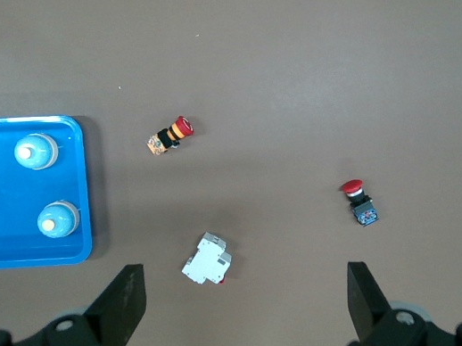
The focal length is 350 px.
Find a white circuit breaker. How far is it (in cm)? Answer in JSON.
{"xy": [208, 258], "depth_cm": 60.5}
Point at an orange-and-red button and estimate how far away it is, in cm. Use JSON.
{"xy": [170, 136], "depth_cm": 59.6}
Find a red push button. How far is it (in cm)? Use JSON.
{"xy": [359, 201], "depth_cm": 61.1}
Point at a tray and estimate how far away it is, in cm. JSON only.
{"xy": [8, 196], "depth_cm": 62.7}
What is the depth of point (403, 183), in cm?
63.4
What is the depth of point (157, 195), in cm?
63.1
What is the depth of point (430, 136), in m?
0.628
